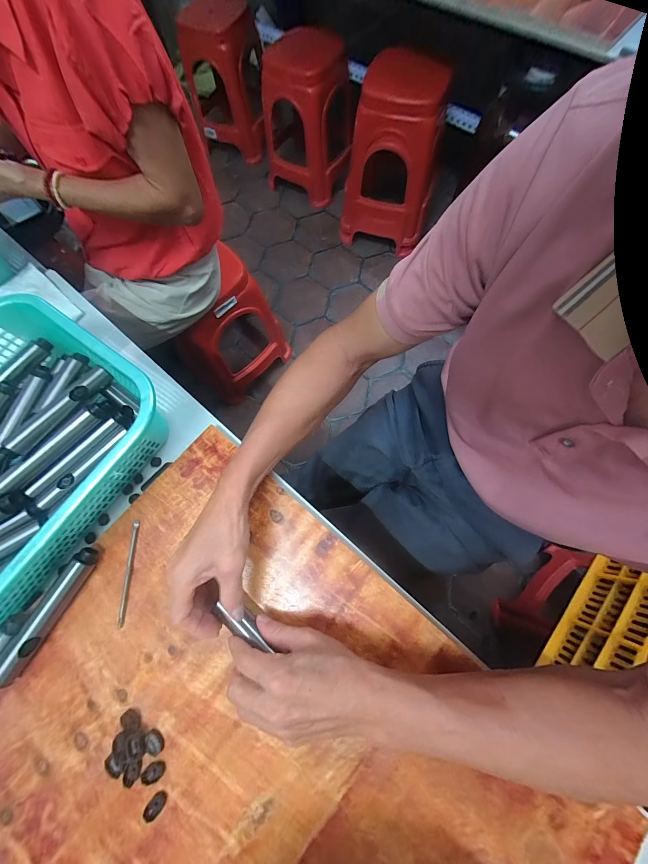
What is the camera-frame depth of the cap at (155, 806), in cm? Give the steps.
Edge pixels: (165, 791), (145, 822)
Actual size across the line of sight ≈ 3.7 cm
Apparent size = √((165 − 145)² + (822 − 791)²) = 37 px
Focal length ≈ 300 px
Distance = focal length × actual size / apparent size = 300 × 3.7 / 37 = 30.0 cm
